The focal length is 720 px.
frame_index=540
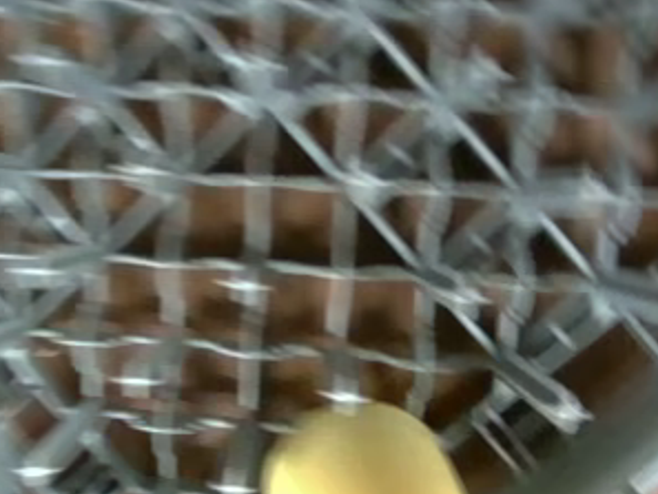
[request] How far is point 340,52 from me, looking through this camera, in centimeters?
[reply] Point 340,52 sits about 32.1 centimeters away.
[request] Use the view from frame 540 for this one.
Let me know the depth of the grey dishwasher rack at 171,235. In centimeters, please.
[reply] 32.6 centimeters, roughly.
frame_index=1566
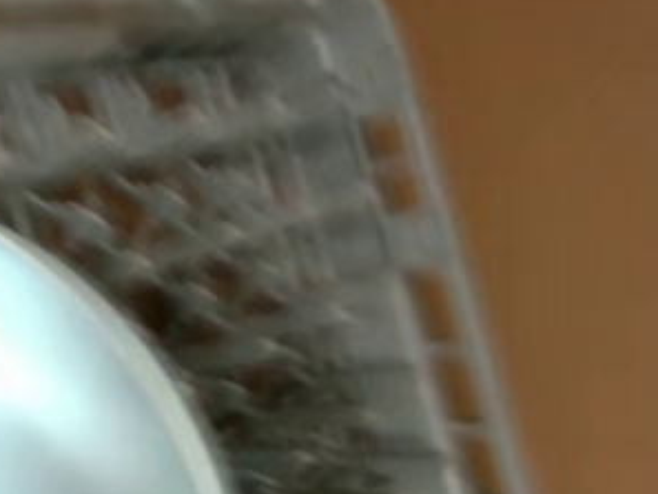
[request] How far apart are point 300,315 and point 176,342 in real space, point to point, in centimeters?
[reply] 8.9 centimeters
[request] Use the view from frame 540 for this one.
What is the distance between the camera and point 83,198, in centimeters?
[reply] Point 83,198 sits about 32.3 centimeters away.
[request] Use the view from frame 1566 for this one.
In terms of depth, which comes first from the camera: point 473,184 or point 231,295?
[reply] Point 231,295, by the look of it.
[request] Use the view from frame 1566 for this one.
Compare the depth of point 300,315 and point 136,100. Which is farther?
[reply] It would be point 300,315.
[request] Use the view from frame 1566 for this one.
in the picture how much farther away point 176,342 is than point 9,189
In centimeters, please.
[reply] by 5.5 centimeters
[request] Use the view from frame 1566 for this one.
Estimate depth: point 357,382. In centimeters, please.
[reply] Close to 45.7 centimeters.
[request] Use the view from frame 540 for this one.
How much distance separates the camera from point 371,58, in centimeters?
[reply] It's about 32.3 centimeters away.
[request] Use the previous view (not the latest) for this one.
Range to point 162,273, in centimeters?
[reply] The camera is 32.7 centimeters from point 162,273.
